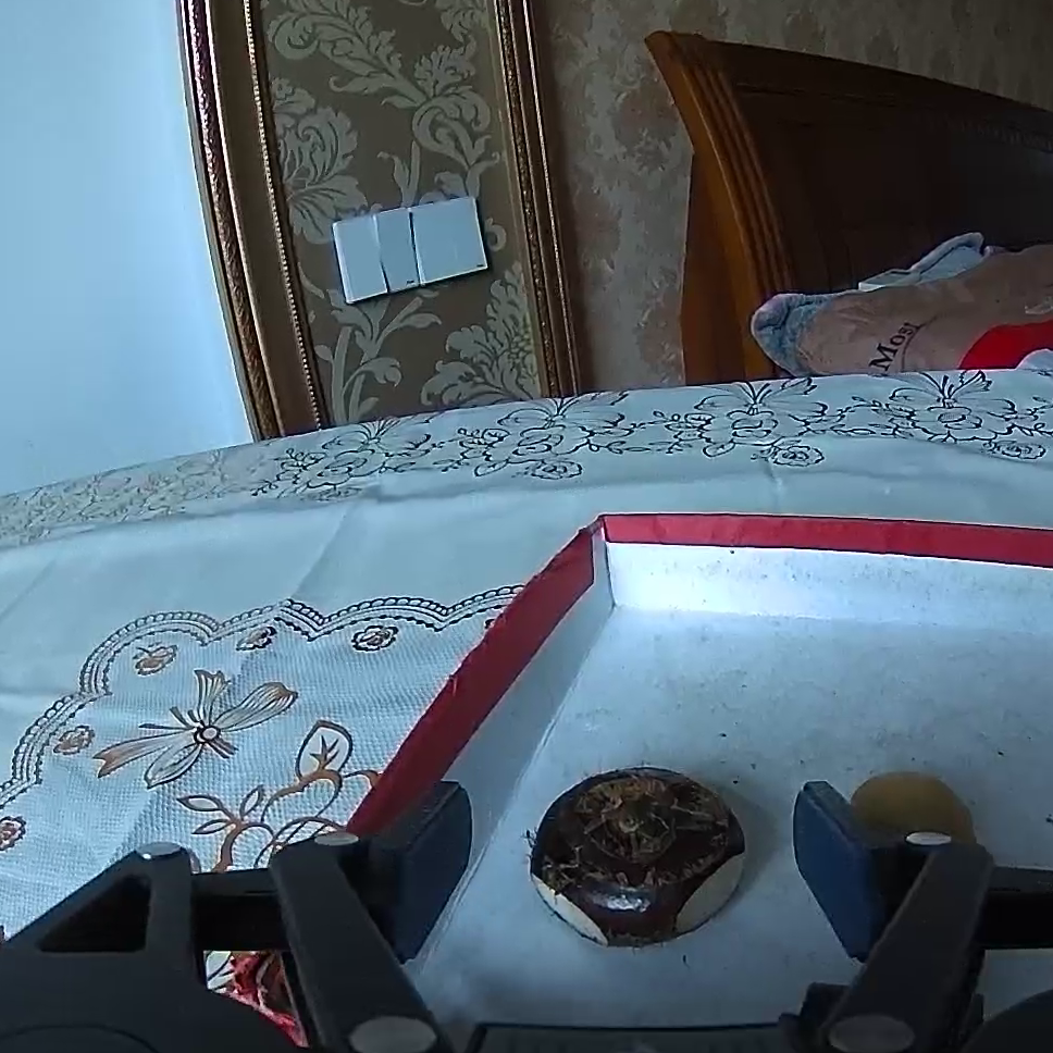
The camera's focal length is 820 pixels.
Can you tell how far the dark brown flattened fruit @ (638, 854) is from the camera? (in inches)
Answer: 6.3 inches
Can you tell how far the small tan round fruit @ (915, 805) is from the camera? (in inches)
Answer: 6.4 inches
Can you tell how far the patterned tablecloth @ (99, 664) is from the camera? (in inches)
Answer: 11.5 inches
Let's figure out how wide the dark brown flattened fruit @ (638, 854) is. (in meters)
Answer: 0.042 meters
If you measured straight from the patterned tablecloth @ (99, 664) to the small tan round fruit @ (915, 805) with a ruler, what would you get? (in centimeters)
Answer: 31.4 centimeters
